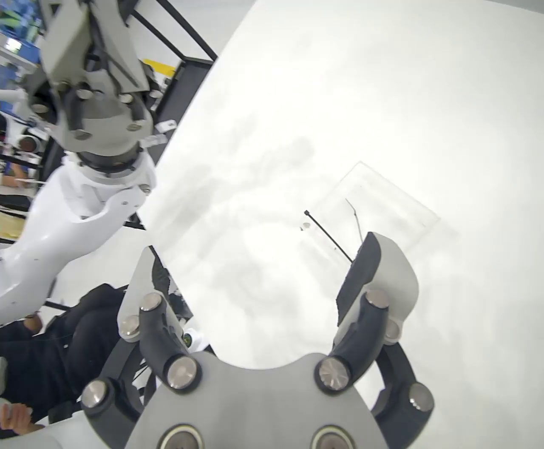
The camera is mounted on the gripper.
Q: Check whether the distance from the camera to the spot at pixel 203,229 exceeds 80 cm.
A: no
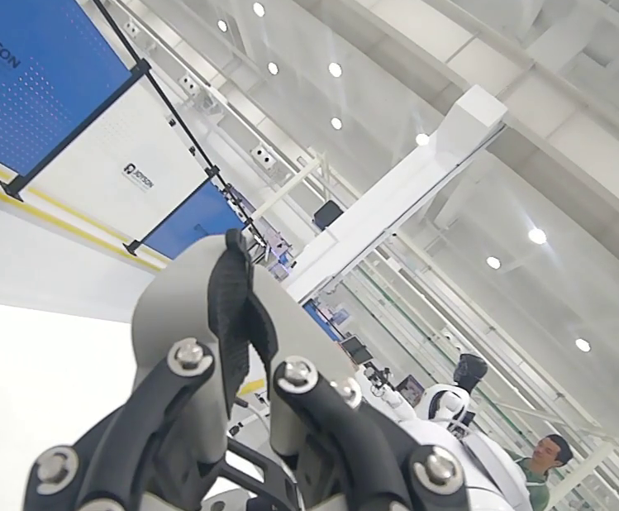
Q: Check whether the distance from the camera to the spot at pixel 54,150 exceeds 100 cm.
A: yes
